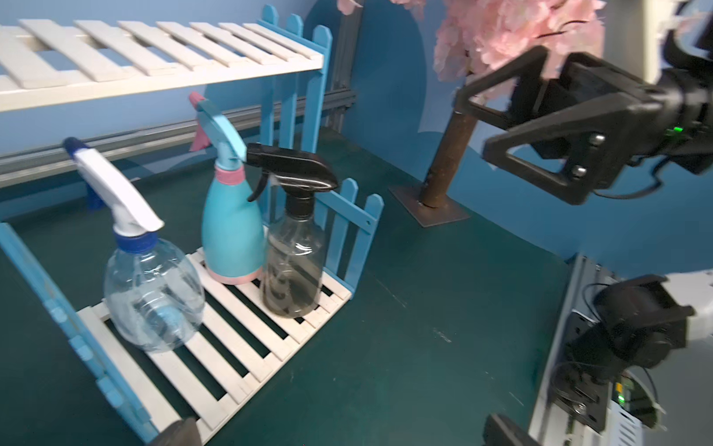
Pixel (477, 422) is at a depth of 13.6 in.
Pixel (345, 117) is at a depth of 32.9 in.
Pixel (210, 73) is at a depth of 8.1 in.
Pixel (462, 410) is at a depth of 13.8 in.
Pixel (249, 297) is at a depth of 14.8 in.
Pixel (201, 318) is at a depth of 12.4 in.
